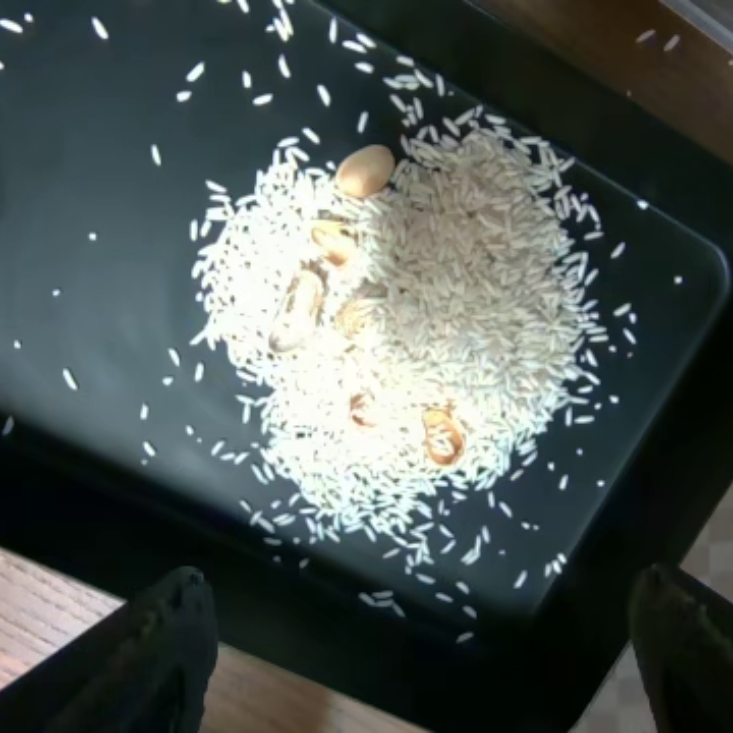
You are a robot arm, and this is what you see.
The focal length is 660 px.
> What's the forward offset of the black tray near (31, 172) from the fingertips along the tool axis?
Looking down the gripper's axis, the fingertips are behind the black tray near (31, 172) by 13.4 cm.
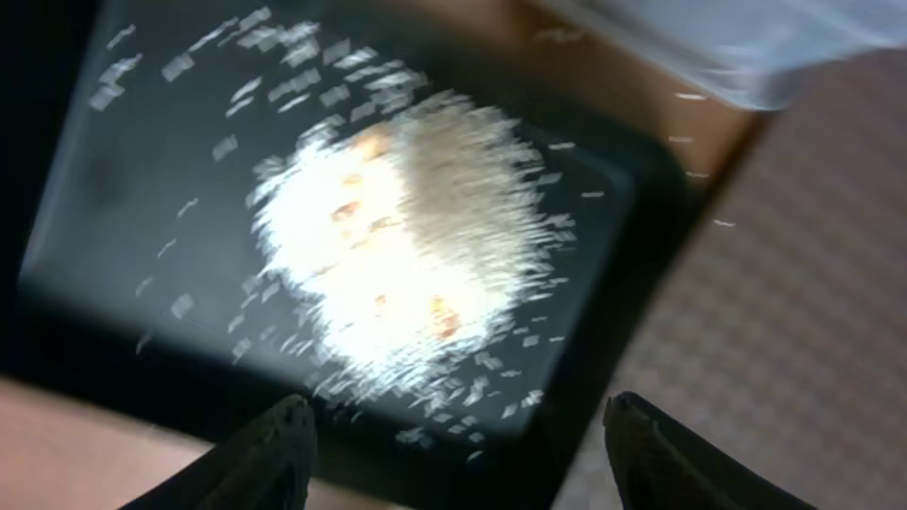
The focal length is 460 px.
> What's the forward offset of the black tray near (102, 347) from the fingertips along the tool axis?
Looking down the gripper's axis, the fingertips are behind the black tray near (102, 347) by 9.9 cm.
